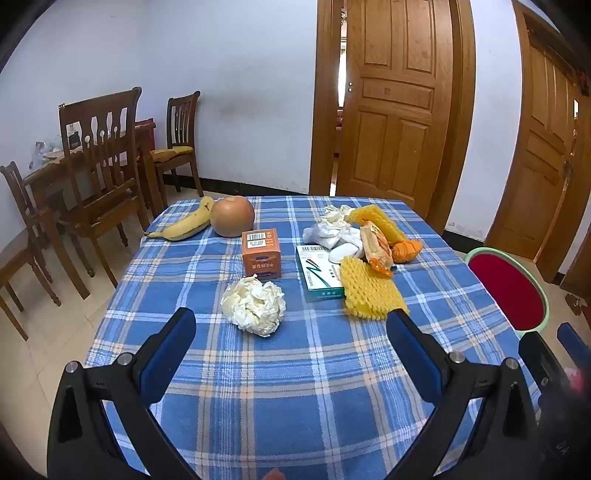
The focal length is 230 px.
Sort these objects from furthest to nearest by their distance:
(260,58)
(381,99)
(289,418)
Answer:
(381,99) > (260,58) > (289,418)

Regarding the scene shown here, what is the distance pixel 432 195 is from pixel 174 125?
7.026 feet

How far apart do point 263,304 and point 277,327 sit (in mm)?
41

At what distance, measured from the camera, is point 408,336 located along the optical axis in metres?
0.083

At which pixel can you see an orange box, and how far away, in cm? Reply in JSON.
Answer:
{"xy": [260, 254], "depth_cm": 25.9}

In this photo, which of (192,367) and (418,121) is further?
(418,121)

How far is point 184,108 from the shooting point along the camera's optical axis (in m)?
1.467

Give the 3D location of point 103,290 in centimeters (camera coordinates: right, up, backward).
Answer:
(-105.5, -25.9, -91.8)

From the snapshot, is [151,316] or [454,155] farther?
[454,155]

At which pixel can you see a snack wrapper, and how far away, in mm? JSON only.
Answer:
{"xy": [377, 246], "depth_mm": 274}

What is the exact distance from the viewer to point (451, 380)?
5.3cm

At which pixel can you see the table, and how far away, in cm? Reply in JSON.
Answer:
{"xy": [296, 388], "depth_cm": 17.3}

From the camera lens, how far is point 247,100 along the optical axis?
1368 mm

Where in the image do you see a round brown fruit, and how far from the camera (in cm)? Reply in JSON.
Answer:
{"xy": [232, 215], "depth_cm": 33.1}

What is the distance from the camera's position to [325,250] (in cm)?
31.2

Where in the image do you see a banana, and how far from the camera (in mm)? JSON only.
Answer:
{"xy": [187, 224], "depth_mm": 344}

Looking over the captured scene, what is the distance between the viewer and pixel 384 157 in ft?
4.925

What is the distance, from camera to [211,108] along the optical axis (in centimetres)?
148.5

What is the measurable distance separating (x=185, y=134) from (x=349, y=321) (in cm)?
190.4

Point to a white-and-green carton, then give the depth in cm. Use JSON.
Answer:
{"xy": [320, 272], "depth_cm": 27.2}

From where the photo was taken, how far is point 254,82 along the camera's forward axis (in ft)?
4.170

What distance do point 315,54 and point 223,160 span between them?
3.589 ft

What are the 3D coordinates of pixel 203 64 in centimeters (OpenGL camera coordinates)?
(-71.0, 143.1, -127.5)
